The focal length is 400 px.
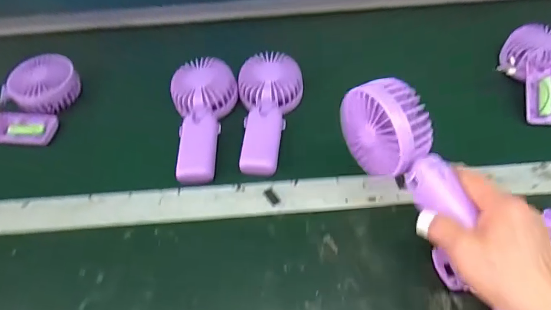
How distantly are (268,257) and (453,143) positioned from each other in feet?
1.417

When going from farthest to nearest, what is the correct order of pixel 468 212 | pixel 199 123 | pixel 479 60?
pixel 479 60, pixel 199 123, pixel 468 212

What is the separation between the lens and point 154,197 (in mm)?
451

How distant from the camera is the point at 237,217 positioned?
43.1 cm

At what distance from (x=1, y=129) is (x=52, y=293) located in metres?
0.286

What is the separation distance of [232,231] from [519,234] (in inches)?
10.20

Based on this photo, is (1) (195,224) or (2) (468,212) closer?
(2) (468,212)

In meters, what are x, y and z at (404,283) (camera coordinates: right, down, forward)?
(0.121, 0.121, 0.377)

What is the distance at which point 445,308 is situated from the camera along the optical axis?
14.20 inches

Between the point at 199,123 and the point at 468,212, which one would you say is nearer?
the point at 468,212

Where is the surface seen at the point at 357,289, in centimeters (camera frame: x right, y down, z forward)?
(7.6, 12.6, 37.6)

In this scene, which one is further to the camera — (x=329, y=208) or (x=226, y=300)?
(x=329, y=208)

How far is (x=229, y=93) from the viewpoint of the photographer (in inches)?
21.31

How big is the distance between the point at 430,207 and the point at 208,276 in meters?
0.213

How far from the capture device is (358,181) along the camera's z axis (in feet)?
1.478

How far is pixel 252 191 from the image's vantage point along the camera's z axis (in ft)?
1.474

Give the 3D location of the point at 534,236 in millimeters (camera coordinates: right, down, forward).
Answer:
(171, 54, 266)

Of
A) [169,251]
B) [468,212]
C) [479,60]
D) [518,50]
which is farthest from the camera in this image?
[479,60]

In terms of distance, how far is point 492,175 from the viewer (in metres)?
0.456

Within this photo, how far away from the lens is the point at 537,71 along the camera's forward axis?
0.534m

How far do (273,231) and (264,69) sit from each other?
0.226 m

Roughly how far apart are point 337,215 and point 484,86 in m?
0.376

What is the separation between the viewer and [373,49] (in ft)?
2.318
